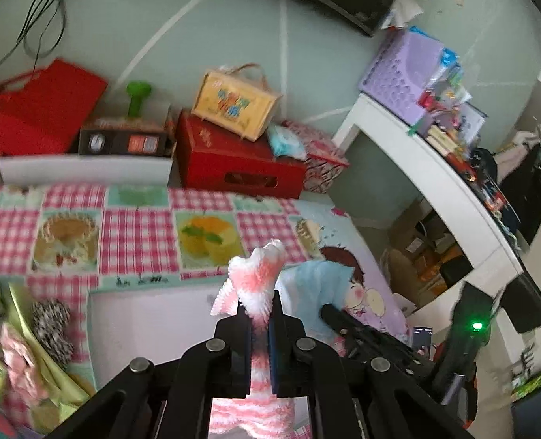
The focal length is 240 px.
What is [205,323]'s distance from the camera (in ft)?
0.96

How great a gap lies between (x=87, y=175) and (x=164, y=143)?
16.9cm

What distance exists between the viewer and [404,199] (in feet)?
4.95

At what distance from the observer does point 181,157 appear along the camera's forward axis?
0.56 meters

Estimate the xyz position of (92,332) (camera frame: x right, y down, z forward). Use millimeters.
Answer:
(-205, 128, 201)

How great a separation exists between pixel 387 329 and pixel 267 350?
43.5 centimetres

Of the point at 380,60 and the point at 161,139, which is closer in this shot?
the point at 161,139

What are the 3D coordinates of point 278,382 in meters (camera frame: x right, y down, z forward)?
(0.003, 0.051, 0.064)

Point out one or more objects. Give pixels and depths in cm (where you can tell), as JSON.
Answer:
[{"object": "fluffy pink-and-white zigzag-striped cloth", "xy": [256, 280], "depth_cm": 9.8}, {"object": "black-and-white spotted fabric scrunchie", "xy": [53, 327]}, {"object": "yellow-green plastic sheet", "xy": [47, 359]}, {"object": "glossy pink-checked cartoon-print cloth", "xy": [138, 237], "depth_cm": 33.8}]

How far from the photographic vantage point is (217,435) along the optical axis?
192 millimetres

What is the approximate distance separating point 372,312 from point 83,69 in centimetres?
93.6

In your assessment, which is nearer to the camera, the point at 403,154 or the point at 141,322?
the point at 141,322

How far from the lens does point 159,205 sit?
39.7cm

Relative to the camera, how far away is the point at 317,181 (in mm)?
804

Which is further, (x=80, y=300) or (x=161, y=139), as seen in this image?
(x=161, y=139)

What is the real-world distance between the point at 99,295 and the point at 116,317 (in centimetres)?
3.8

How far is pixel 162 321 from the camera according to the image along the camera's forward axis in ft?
0.87

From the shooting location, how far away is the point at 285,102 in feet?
2.49
